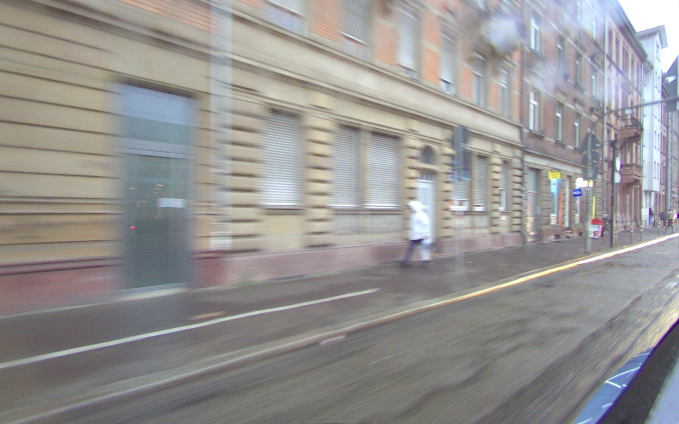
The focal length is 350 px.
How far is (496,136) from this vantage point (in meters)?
13.1

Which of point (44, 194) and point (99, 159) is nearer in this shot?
point (44, 194)

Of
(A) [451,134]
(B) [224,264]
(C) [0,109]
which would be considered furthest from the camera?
(A) [451,134]

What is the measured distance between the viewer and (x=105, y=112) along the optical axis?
5.28m

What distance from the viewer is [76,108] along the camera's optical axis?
16.6 ft

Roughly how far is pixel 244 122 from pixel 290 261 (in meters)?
2.83

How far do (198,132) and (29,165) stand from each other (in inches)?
96.0

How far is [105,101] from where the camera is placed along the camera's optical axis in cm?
528

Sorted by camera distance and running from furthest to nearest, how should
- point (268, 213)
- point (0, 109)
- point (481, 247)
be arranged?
1. point (481, 247)
2. point (268, 213)
3. point (0, 109)

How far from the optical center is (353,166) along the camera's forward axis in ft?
29.3

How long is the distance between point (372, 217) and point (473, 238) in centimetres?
486

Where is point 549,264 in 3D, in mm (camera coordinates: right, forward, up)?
(5828, 9561, -1486)

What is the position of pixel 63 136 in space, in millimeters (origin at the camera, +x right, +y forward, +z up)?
(-3825, 4938, 963)

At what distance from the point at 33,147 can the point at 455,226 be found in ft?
35.4

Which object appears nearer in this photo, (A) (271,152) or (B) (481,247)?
(A) (271,152)

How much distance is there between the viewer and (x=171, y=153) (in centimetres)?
610

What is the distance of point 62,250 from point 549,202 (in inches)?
721

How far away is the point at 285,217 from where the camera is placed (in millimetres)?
7450

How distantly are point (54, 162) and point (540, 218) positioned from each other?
1803 centimetres

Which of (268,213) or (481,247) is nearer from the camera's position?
(268,213)

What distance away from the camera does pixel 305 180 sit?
7.74 meters

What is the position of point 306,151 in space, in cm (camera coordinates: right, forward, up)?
(-64, 773, 121)

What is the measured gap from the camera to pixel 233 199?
6517 mm
